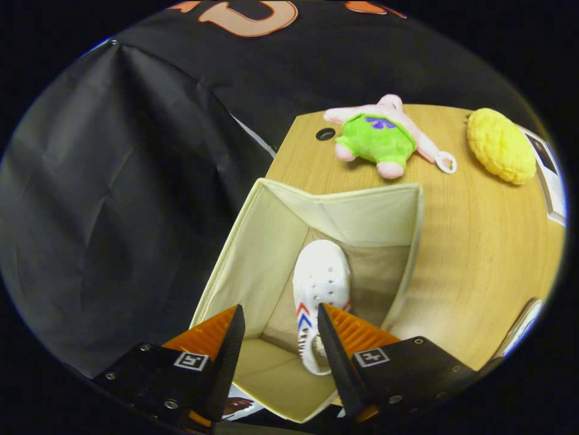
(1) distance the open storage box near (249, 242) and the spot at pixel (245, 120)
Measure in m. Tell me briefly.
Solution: Just about 0.776 m.
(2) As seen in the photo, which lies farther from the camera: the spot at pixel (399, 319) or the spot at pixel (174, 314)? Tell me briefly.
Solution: The spot at pixel (174, 314) sits farther back.
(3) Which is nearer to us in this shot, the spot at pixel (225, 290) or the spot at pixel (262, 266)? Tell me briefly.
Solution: It's the spot at pixel (225, 290).
